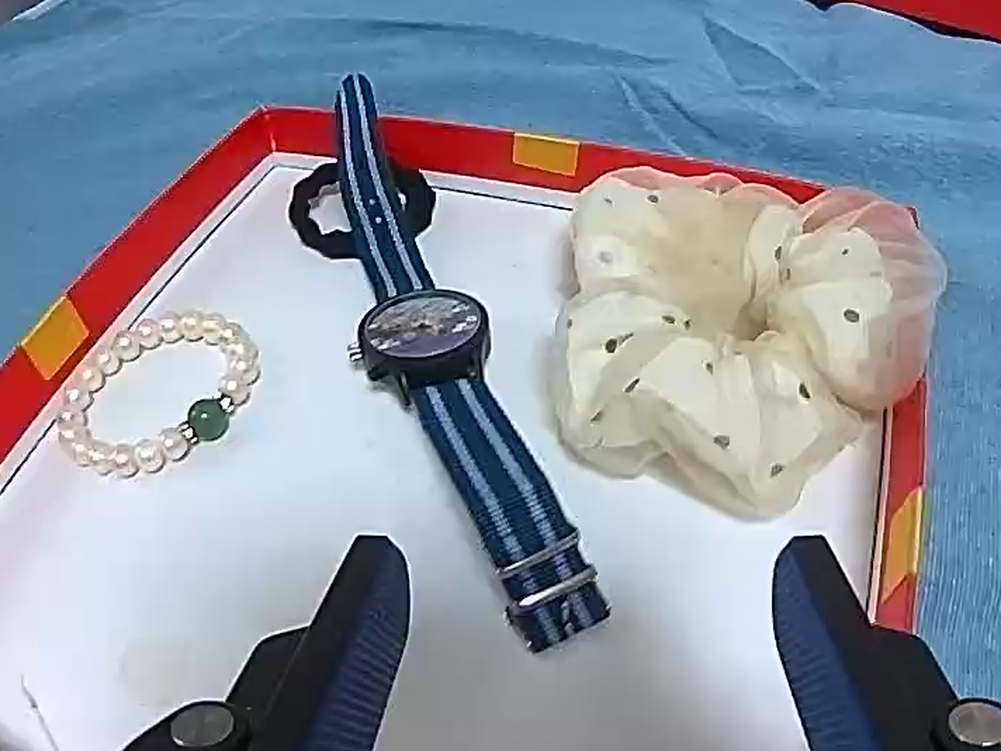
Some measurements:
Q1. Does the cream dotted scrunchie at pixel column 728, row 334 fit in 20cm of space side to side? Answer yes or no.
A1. yes

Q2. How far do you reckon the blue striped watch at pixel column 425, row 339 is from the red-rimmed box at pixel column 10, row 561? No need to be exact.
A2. roughly 14cm

